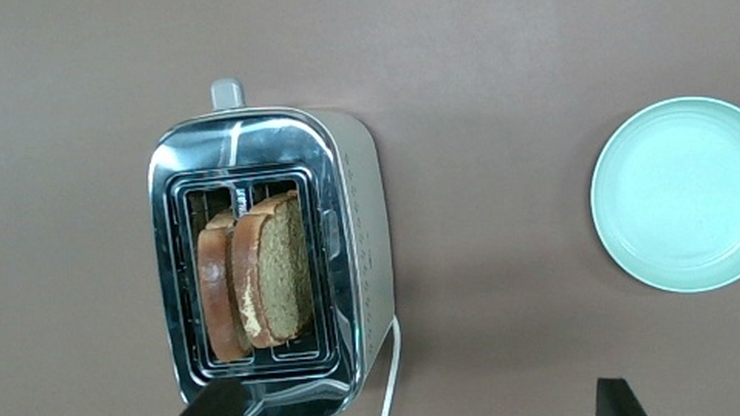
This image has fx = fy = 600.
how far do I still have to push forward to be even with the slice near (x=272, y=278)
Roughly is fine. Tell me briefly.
27 cm ahead.

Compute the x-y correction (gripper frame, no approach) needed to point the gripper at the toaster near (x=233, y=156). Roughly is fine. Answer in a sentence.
To line the gripper up with the toaster near (x=233, y=156) in its own frame, it should move 16 cm to the left and 4 cm up.

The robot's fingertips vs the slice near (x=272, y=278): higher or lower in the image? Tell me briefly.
In the image, the robot's fingertips appear lower than the slice near (x=272, y=278).

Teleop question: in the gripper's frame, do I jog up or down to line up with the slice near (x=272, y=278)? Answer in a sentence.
To aim directly at the slice near (x=272, y=278), the end effector must shift, in its own frame, down.

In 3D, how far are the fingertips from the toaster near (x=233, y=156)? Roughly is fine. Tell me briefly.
Estimated at 33 cm.

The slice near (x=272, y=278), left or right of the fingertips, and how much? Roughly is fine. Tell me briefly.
For the slice near (x=272, y=278): 13 cm to the left.

